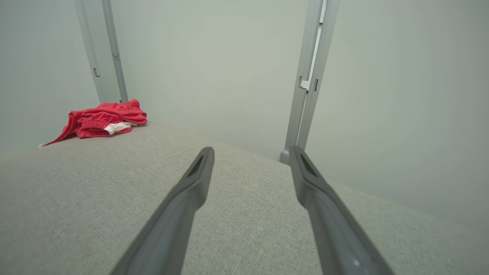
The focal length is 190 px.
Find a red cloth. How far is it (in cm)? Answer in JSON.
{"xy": [89, 121], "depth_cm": 43.8}
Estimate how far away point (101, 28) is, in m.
0.929
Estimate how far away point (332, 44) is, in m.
0.509
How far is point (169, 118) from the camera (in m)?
0.992
